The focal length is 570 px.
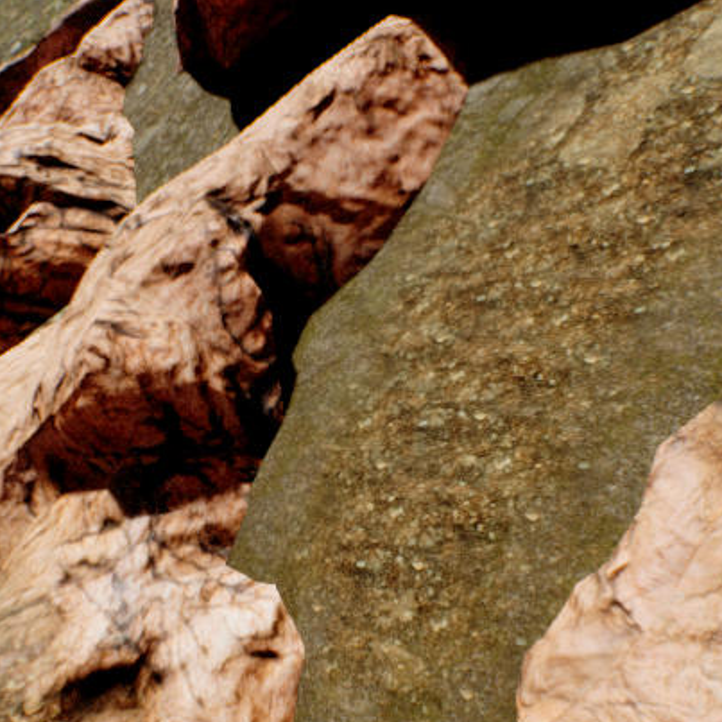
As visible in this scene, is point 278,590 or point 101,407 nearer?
point 278,590

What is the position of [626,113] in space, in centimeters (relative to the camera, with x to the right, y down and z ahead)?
(544, -503, 1282)

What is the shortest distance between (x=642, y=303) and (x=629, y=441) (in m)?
2.61

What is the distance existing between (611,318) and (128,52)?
30.7 meters

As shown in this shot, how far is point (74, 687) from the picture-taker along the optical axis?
31.9 ft

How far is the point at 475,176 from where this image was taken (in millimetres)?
14360

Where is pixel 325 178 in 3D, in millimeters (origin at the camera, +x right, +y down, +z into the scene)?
(-964, -4573, 15115)

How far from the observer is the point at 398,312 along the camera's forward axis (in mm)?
13381

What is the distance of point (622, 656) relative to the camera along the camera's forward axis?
24.3 ft

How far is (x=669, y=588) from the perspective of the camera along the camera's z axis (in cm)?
746

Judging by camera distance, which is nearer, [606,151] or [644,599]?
[644,599]

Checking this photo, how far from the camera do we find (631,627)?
7.54 metres

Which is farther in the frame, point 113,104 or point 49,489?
point 113,104

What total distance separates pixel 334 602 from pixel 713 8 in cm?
1416

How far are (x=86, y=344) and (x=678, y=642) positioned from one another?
40.4 ft

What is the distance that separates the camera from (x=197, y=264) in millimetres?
13735

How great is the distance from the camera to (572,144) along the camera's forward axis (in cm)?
1321

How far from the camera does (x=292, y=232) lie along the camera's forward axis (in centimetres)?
1487

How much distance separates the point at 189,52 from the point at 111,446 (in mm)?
21320

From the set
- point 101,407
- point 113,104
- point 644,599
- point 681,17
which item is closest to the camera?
point 644,599

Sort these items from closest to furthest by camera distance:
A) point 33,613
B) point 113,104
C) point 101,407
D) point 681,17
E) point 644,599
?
point 644,599 → point 33,613 → point 101,407 → point 681,17 → point 113,104

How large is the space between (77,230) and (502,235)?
1667cm

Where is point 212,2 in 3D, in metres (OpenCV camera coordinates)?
(-5.70, -13.37, 22.75)
